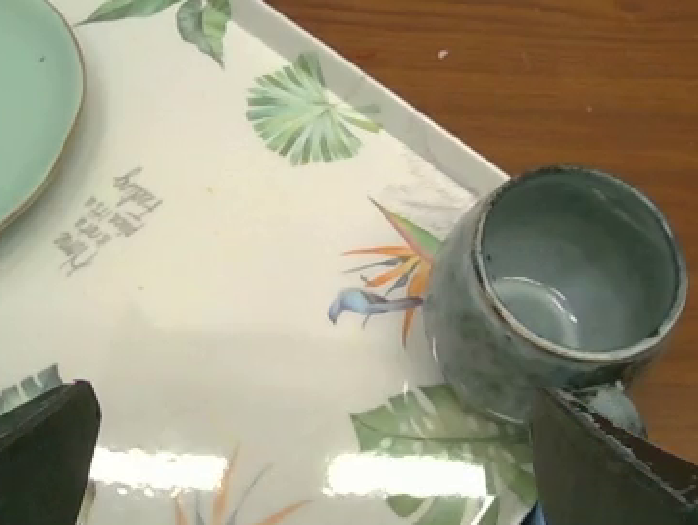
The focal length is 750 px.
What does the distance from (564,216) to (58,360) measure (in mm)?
229

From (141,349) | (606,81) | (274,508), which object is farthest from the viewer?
(606,81)

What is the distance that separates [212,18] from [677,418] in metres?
0.324

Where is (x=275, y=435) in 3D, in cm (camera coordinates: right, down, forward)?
(-3.2, 7.5, 32.2)

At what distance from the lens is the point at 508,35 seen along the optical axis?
0.441 metres

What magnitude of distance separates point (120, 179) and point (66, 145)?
0.030 metres

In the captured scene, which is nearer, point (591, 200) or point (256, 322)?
point (591, 200)

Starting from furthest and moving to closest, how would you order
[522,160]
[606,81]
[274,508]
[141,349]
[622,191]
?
[606,81] → [522,160] → [141,349] → [274,508] → [622,191]

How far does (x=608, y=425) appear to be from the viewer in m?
0.119

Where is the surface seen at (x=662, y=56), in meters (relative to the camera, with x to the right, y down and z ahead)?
(0.183, -0.120, 0.438)

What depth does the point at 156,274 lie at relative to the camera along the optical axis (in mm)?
354

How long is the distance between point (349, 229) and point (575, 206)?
113 millimetres

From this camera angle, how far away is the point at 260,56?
1.373 ft

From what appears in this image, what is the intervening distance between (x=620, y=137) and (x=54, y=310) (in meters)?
0.305

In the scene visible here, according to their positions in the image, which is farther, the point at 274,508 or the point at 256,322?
the point at 256,322

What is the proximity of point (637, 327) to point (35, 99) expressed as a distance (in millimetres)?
309

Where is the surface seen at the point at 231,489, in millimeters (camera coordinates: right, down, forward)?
(-49, 95, 311)

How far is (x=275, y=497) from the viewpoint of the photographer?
0.310m

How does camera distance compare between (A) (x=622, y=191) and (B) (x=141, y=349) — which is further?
(B) (x=141, y=349)

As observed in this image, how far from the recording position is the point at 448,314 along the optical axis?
0.284 meters

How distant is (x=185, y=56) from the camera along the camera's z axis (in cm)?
41.7

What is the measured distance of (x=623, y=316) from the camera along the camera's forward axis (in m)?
0.315

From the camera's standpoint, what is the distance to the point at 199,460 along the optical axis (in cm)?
31.6
